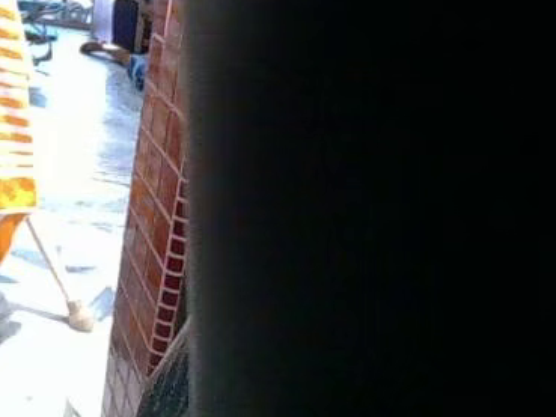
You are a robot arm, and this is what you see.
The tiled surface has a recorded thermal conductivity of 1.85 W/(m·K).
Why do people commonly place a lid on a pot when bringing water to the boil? A lid retains heat and steam, which helps the water to boil sooner.
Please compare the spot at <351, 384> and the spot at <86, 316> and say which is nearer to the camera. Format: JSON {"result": "spot at <351, 384>"}
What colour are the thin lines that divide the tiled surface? The thin lines dividing the tiled surface are a pale, whitish colour.
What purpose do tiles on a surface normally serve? Tiles are normally used to cover a surface so that it is durable, decorative and easy to clean.
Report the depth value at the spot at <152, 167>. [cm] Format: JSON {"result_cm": 60.0}
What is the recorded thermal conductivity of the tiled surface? The recorded thermal conductivity of the tiled surface is 1.85 W/(m·K).
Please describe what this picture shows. The picture shows a reddish-brown tiled surface beside a brightly lit floor, with an orange and white patterned item at the left edge and a large dark area obscuring most of the right side.
